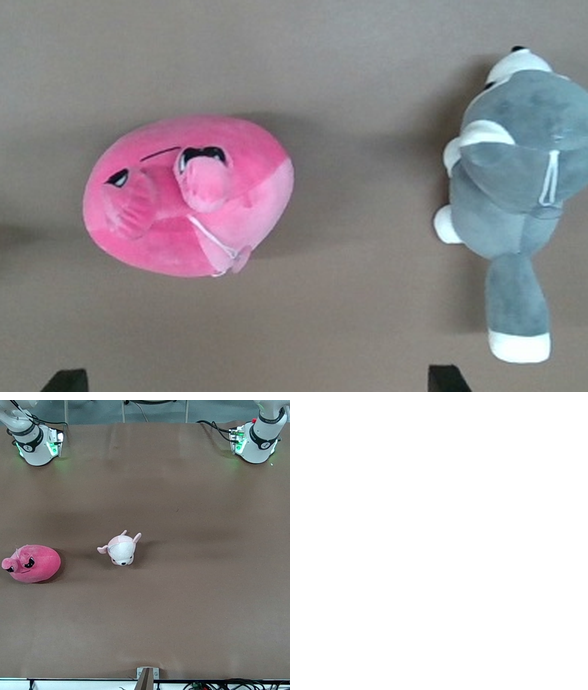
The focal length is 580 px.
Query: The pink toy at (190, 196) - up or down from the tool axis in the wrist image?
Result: In the picture, up.
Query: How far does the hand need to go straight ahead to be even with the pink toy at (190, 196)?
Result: Still 253 mm.
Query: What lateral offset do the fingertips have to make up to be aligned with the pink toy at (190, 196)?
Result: My estimate is 64 mm left.
